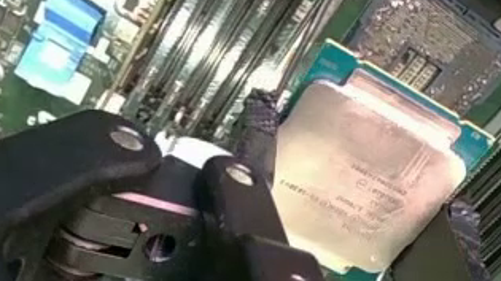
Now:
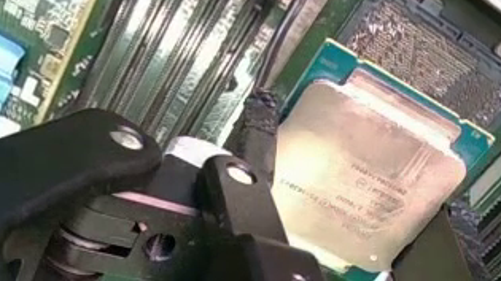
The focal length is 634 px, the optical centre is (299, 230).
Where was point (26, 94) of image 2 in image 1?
[98, 53]
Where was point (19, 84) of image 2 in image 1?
[94, 44]
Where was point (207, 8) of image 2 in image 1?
out of view
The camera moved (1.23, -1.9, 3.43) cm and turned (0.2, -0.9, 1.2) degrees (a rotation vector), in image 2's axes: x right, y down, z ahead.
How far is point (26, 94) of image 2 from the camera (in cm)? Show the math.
In image 1: (98, 53)
Lens distortion: small
Corrected for the turn = (98, 53) rotated by (-0.2, 0.9, -1.2) degrees = (105, 60)
Parallax in x = 105 - 26 = 79 px
Pixels from centre = 105 - 299 = -194 px
Depth = (focal length * move right - pixels from centre * move ahead) / parallax = (634 * 1.23 - (-194) * 3.43) / 79 = (779.82 - (-665.42)) / 79 = 1445.24 / 79 = 18.3 cm
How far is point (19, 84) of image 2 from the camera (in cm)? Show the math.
In image 1: (94, 44)
Lens distortion: small
Corrected for the turn = (94, 44) rotated by (-0.2, 0.9, -1.2) degrees = (101, 52)
Parallax in x = 101 - 19 = 82 px
Pixels from centre = 101 - 299 = -198 px
Depth = (focal length * move right - pixels from centre * move ahead) / parallax = (634 * 1.23 - (-198) * 3.43) / 82 = (779.82 - (-679.14)) / 82 = 1458.96 / 82 = 17.8 cm
